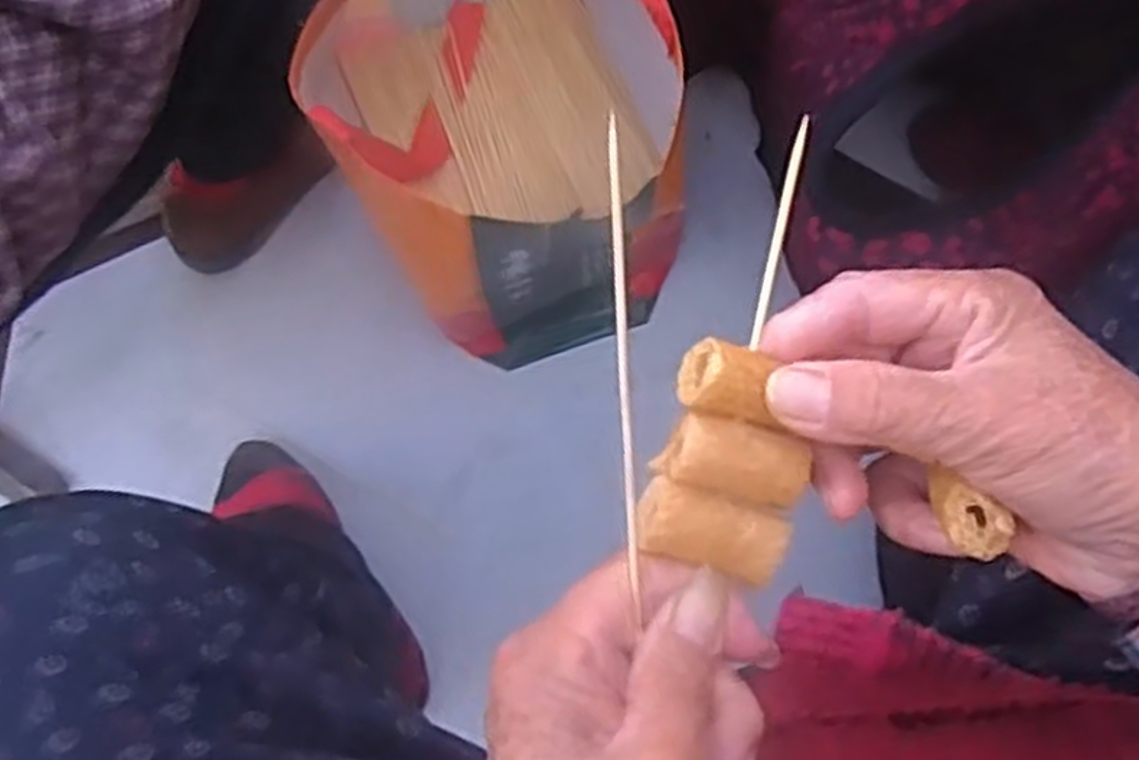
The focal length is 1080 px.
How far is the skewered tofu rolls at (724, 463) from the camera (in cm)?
29.8
